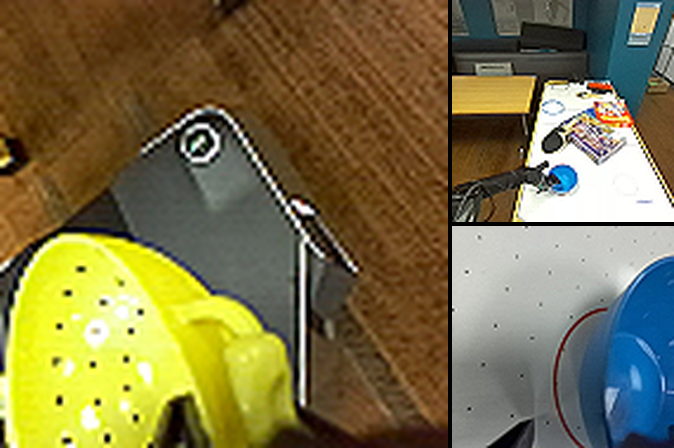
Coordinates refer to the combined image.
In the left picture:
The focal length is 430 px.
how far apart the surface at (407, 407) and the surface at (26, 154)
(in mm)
1012mm

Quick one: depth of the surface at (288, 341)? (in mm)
537mm

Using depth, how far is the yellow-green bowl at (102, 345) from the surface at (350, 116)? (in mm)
731mm

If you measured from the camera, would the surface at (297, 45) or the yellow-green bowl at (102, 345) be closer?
the yellow-green bowl at (102, 345)

